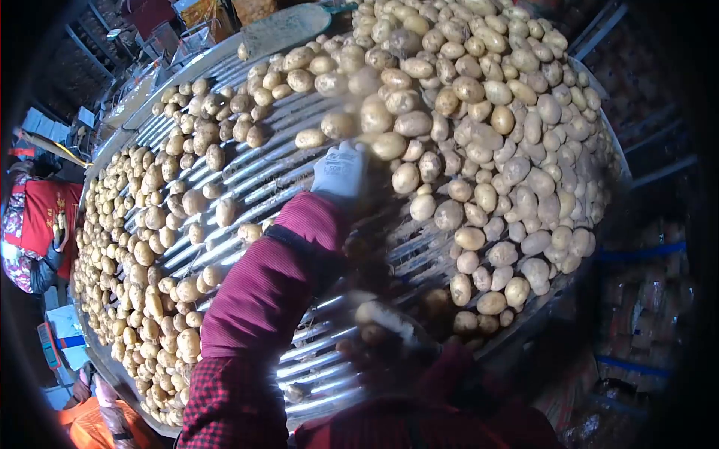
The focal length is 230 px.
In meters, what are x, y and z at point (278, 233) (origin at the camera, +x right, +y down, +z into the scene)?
(-0.094, 0.007, 0.279)

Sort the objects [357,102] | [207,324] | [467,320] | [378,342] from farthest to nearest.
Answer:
[357,102]
[467,320]
[378,342]
[207,324]

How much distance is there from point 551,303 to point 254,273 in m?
0.553

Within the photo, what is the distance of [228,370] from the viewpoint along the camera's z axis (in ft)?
0.507

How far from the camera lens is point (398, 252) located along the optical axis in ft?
1.279

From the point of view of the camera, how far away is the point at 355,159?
0.328m

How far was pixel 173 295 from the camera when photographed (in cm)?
35.9

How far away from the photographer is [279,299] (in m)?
0.239

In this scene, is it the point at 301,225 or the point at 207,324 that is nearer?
the point at 207,324

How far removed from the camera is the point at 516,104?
294 mm

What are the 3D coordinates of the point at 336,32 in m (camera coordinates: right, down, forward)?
(-0.045, -0.497, 0.429)

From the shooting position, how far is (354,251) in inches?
15.45

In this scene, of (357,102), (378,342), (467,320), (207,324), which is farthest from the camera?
(357,102)

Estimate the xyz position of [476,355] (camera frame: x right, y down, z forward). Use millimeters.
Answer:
(239, 248, 351)

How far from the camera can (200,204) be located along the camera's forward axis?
0.386m

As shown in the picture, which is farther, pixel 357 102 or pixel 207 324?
pixel 357 102

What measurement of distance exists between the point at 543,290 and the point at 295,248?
0.459 metres

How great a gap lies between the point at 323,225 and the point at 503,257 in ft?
1.057

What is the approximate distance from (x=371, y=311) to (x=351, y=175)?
188 mm

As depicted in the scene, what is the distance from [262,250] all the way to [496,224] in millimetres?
393

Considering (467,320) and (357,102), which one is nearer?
(467,320)

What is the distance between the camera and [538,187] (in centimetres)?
30.1

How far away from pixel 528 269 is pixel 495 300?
4.06 inches
